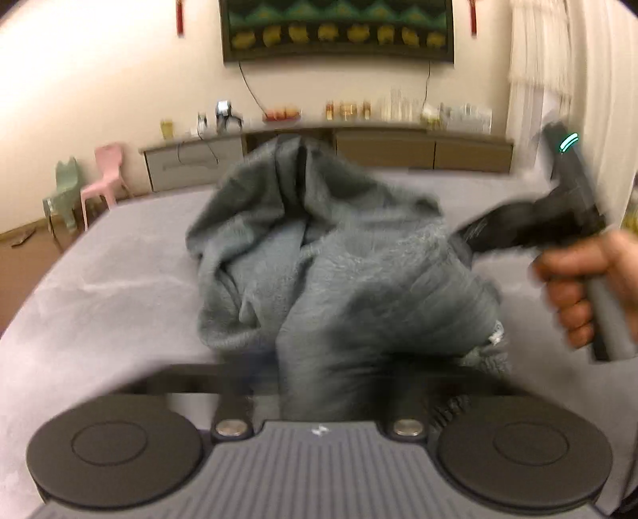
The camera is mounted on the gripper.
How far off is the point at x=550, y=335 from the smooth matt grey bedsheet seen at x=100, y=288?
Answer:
0.50 m
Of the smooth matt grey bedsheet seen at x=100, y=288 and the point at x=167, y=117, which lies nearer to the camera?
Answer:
The smooth matt grey bedsheet seen at x=100, y=288
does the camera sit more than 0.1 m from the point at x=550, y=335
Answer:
Yep
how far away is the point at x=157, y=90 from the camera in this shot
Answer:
1.52 m
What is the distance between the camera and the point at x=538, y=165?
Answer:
1.53 m
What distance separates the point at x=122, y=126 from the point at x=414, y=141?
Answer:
1.95 m
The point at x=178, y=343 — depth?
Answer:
0.24 m
